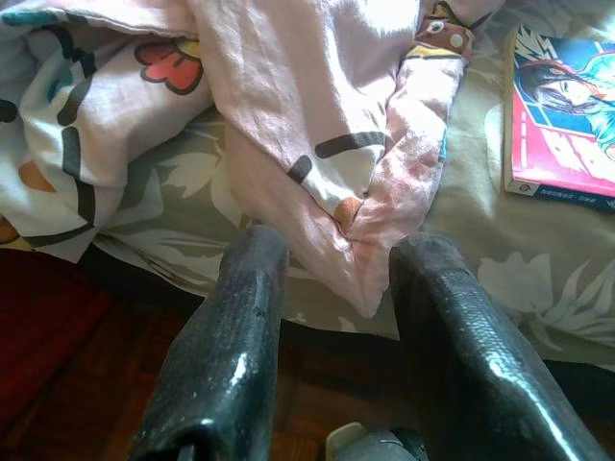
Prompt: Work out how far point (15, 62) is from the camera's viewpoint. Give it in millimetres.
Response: Depth: 248 mm.

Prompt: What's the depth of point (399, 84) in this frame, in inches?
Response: About 11 in from the camera.

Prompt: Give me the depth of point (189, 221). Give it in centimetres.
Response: Close to 31 cm.

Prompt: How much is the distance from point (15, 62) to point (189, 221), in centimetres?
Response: 15 cm

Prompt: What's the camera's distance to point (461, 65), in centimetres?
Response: 29 cm or so.

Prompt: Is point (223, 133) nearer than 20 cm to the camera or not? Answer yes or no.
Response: No.

